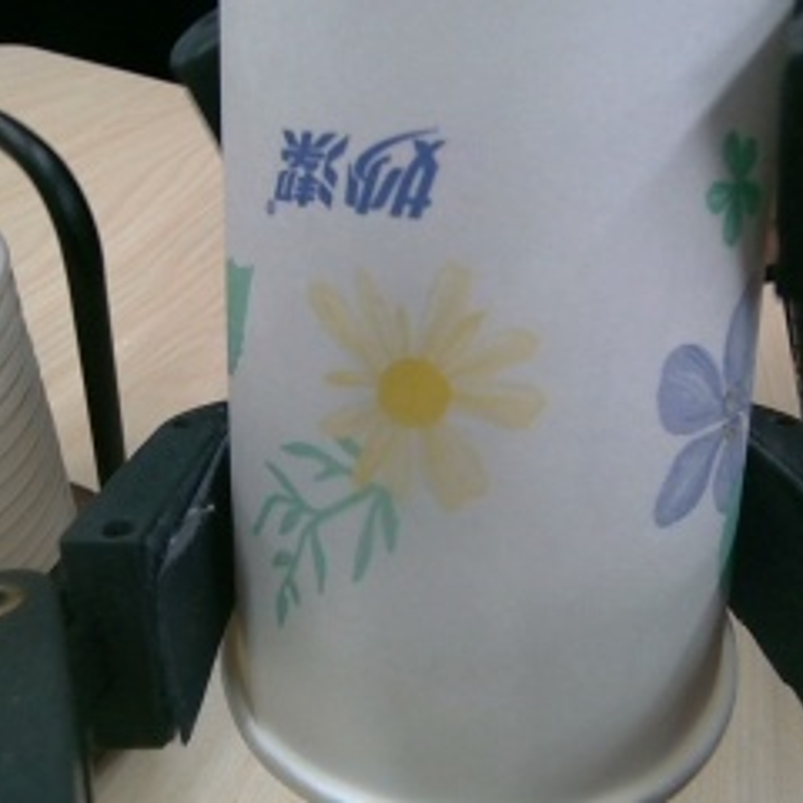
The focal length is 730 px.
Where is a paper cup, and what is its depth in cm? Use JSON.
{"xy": [500, 158], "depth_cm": 5.0}
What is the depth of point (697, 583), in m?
0.064
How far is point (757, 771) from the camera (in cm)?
19.4
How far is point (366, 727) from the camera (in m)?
0.063
